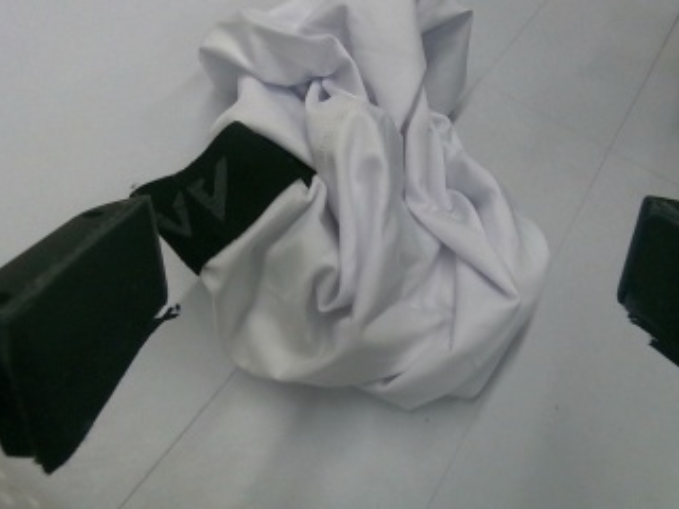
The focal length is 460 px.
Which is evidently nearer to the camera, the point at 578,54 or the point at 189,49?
the point at 189,49

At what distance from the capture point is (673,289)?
0.073 metres

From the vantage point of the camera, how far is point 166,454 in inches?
6.90

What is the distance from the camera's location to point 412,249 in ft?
0.575

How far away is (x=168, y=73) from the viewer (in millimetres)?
280

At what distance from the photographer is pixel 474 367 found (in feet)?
0.555

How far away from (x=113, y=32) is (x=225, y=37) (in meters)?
0.129

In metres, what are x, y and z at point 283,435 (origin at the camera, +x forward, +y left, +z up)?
(0.181, 0.022, -0.071)

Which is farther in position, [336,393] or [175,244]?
[336,393]

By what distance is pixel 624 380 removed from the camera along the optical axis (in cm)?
20.1

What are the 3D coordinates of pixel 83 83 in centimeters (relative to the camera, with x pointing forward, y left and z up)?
(27.0, 14.6, 9.8)

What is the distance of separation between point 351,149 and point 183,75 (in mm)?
164

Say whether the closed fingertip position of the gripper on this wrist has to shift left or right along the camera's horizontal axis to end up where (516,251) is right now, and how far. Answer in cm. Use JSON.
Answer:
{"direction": "right", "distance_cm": 6.2}

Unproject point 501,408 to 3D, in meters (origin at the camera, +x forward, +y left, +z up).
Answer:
(0.191, -0.069, -0.065)

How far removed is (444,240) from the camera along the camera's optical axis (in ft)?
0.623

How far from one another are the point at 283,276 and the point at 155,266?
7.9 centimetres

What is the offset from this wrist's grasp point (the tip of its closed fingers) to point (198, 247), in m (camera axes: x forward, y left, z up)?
(0.047, 0.057, -0.002)

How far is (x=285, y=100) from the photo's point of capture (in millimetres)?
212

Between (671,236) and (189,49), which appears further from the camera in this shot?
(189,49)

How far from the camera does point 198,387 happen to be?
0.618ft

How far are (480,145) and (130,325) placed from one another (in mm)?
237

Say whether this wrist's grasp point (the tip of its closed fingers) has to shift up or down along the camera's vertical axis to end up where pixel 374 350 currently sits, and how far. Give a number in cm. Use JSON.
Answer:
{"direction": "down", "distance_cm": 3.8}

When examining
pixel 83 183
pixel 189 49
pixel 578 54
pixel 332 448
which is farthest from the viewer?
pixel 578 54

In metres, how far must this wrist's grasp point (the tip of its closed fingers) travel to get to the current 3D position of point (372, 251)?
0.052

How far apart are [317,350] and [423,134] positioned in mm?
108

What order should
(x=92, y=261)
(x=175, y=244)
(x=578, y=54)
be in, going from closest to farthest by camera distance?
(x=92, y=261), (x=175, y=244), (x=578, y=54)

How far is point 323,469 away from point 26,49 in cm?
29.2
